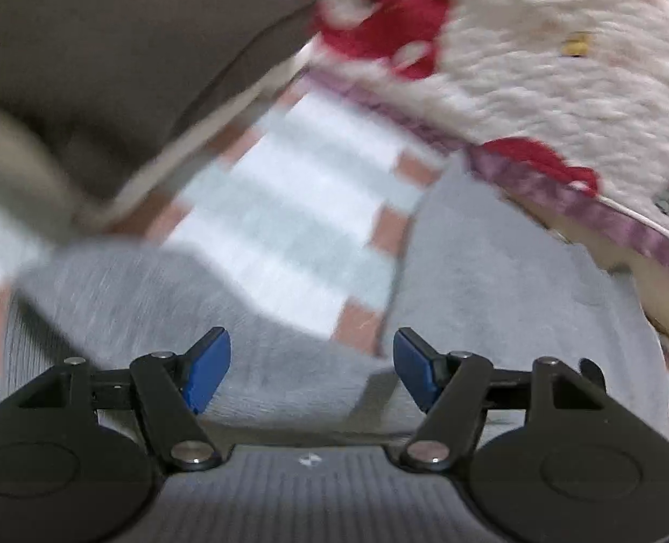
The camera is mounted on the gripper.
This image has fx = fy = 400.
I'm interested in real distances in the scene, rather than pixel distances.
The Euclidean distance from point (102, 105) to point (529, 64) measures forty-eight centimetres.
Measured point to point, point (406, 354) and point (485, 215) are thirty-eight centimetres apart.
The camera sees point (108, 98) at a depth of seventeen centimetres.
